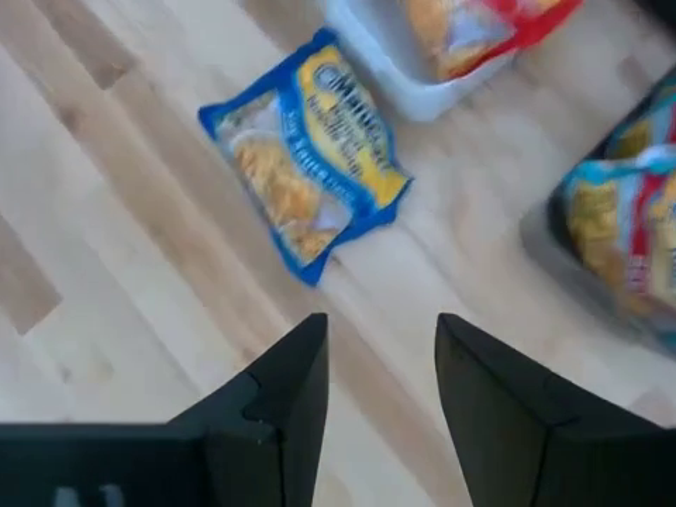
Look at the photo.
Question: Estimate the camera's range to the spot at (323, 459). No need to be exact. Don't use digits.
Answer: Thirteen inches

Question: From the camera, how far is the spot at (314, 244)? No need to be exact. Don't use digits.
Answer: Thirteen inches

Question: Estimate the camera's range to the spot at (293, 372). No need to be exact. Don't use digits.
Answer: Three inches

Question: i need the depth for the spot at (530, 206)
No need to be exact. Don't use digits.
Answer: Thirteen inches

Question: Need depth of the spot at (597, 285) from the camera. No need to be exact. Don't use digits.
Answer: Eleven inches

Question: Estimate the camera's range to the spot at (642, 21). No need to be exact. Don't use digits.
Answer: Thirteen inches

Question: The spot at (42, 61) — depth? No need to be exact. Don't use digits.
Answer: Fifteen inches

